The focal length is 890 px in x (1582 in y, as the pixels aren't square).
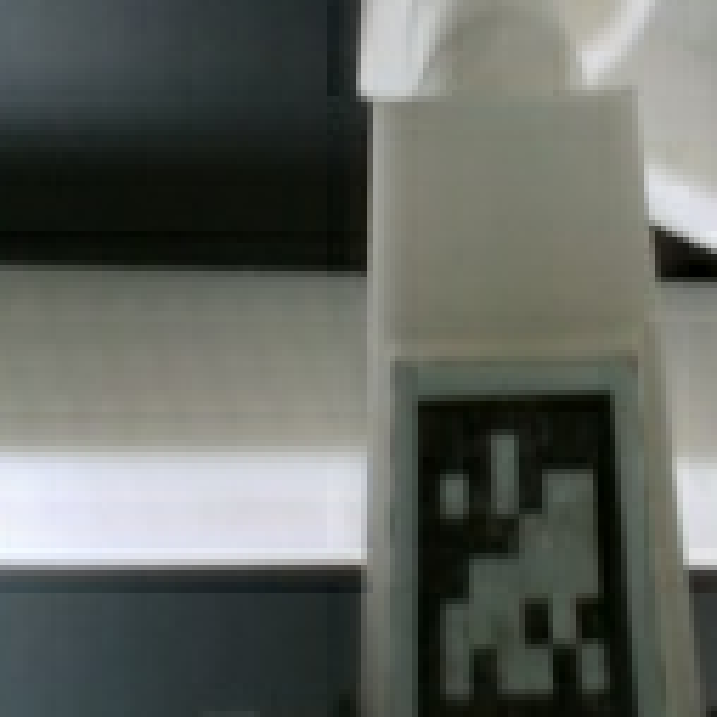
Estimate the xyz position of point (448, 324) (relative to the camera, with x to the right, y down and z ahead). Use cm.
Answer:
(0.8, -0.2, 8.1)

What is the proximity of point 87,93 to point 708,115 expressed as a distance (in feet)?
0.400

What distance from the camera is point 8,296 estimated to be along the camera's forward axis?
0.657 ft

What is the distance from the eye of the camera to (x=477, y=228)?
8.3 centimetres

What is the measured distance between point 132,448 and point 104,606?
0.280 feet

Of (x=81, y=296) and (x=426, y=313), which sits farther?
(x=81, y=296)

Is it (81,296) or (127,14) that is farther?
(81,296)

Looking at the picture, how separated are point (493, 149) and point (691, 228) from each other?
7.7 cm

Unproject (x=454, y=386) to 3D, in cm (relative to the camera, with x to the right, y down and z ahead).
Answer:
(0.9, 0.1, 8.0)

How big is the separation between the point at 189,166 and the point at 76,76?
0.023m

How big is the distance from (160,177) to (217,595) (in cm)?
8.5

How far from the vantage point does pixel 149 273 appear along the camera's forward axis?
202mm

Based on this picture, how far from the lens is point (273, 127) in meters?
0.187

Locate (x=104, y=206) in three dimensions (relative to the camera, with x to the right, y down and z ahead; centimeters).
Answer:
(-5.4, -1.8, 19.9)

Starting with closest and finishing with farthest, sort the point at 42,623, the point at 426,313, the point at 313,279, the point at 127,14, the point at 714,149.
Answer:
the point at 426,313 → the point at 714,149 → the point at 127,14 → the point at 313,279 → the point at 42,623

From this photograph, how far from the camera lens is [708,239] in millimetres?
149

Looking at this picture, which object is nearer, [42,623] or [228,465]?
[228,465]

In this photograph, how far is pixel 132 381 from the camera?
19.0 centimetres

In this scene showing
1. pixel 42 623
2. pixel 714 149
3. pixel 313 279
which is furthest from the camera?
pixel 42 623

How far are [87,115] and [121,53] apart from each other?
0.040 feet

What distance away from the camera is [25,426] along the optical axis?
188 millimetres

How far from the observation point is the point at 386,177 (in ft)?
0.284

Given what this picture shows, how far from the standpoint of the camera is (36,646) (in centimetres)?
27.1
